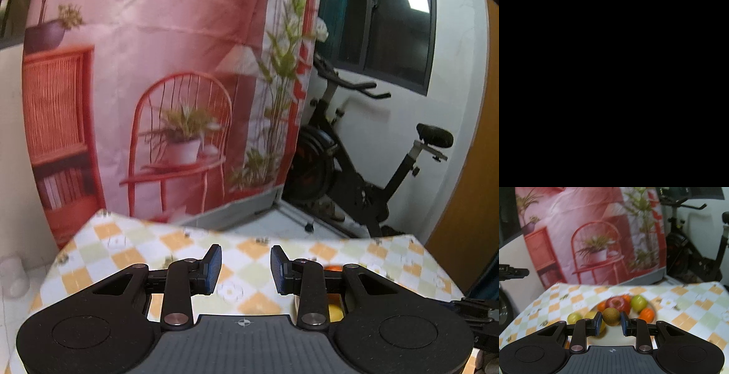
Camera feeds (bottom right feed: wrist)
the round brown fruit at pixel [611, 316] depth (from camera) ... 12.8 centimeters
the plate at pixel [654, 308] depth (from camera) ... 29.0 centimeters
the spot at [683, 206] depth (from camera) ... 91.4 centimeters
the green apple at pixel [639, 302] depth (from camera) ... 30.6 centimeters
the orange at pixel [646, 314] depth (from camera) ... 27.3 centimeters
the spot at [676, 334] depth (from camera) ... 7.0 centimeters
